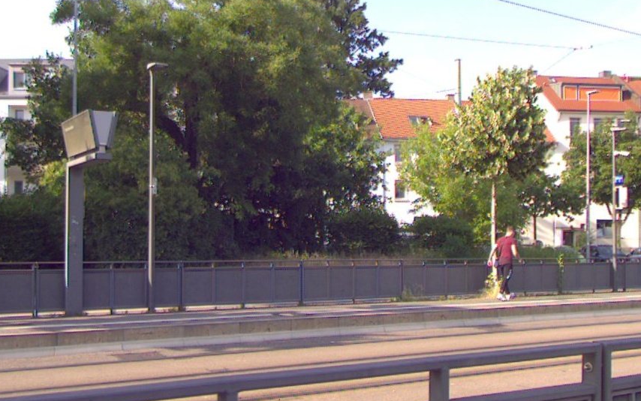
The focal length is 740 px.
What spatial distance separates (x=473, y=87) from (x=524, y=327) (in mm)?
6954

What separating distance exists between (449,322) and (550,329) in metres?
1.80

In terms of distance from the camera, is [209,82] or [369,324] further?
[209,82]

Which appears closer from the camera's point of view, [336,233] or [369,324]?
[369,324]

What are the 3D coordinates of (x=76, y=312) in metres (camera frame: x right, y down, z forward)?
(-4.14, 1.82, 12.15)

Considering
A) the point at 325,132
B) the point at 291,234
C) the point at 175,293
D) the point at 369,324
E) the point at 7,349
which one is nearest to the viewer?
the point at 7,349

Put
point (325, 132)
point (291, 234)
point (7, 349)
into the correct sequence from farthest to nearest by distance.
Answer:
point (325, 132), point (291, 234), point (7, 349)

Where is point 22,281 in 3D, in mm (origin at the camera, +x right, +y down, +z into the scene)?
(-5286, 1373, 12633)

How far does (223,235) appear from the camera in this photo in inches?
1102

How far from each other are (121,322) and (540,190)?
108 ft

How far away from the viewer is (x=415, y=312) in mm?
14232

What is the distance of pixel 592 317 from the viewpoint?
51.2ft

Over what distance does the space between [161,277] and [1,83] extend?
5321 centimetres

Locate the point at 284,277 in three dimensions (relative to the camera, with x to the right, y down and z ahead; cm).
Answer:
(-80, 159, 1587)

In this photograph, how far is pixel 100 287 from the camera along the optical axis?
13515mm

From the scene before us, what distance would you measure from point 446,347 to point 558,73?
217 ft

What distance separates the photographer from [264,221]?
102 ft

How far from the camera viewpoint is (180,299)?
14.4 m

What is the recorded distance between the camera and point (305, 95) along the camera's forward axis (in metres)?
24.3

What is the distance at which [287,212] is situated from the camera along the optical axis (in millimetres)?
32344

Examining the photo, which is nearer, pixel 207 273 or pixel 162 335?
pixel 162 335

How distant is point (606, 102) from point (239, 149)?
5049 cm

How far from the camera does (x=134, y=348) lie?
10447 mm
